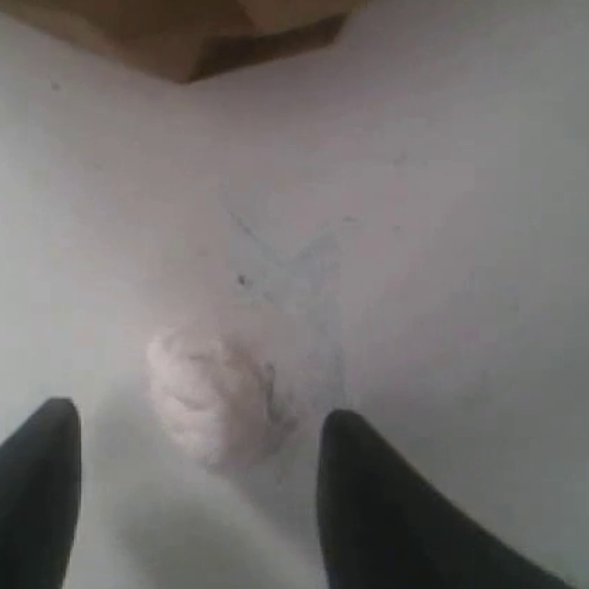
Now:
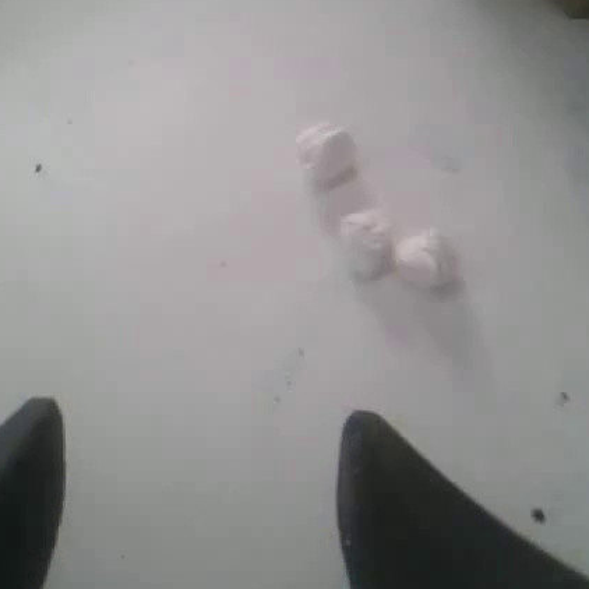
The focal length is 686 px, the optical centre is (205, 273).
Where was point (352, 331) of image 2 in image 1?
out of view
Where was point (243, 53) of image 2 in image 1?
out of view
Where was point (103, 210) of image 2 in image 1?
out of view
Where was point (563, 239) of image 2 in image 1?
[264, 569]
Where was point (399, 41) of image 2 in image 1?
out of view
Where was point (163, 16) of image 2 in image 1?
out of view
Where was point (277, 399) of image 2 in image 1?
out of view
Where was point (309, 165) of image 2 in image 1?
out of view
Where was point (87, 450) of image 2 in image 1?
out of view
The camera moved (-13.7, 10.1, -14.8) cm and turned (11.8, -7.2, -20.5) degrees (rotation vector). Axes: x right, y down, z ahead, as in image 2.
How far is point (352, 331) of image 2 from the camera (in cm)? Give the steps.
Same point in image 1: out of view, so can't triangulate
Depth: about 26.5 cm
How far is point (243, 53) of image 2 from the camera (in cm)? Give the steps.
Same point in image 1: out of view, so can't triangulate
Depth: about 29.4 cm
